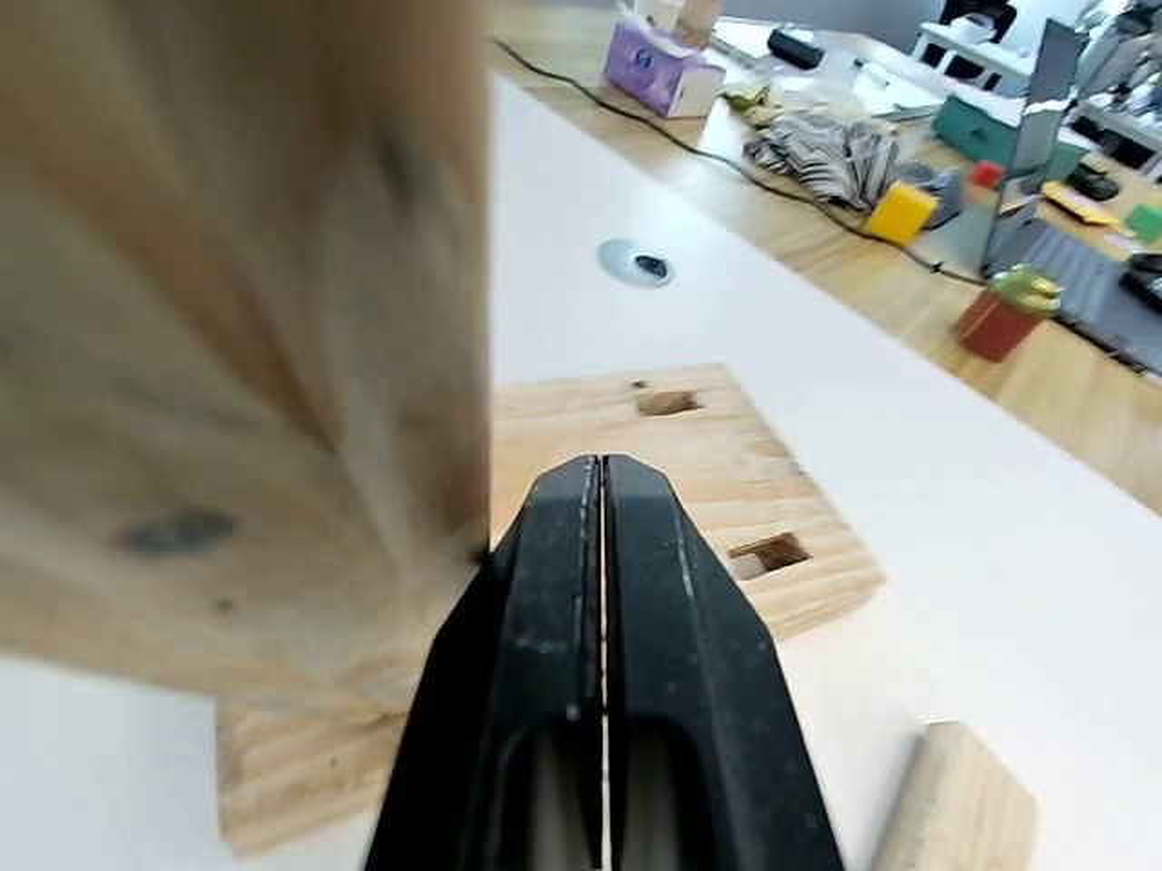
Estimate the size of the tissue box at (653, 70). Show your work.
True size ~ 14.5 cm
Opposite edges: (611, 48), (712, 101)
Size in the image = sqrt((712 - 611)**2 + (101 - 48)**2) = 114 px
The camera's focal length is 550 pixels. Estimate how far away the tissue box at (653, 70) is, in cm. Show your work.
Distance from the camera = focal length * true size / size in the image = 550 * 14.5 / 114 = 70.0 cm
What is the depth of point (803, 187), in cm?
65.4
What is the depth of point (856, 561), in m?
0.238
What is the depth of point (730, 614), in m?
0.065
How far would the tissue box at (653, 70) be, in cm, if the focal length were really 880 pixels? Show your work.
Distance from the camera = focal length * true size / size in the image = 880 * 14.5 / 114 = 111.9 cm
